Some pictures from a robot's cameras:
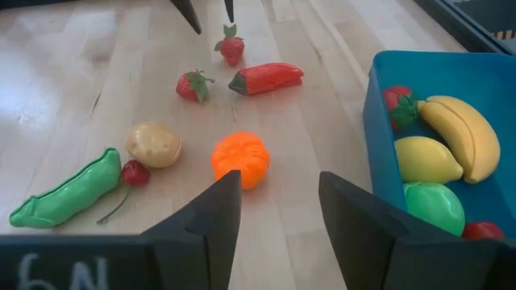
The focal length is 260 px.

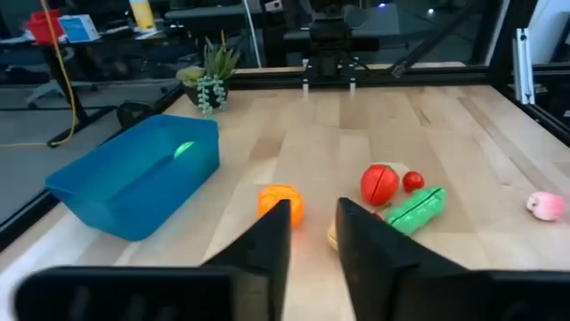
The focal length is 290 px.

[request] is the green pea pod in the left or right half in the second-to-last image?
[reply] left
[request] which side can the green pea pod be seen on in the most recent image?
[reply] right
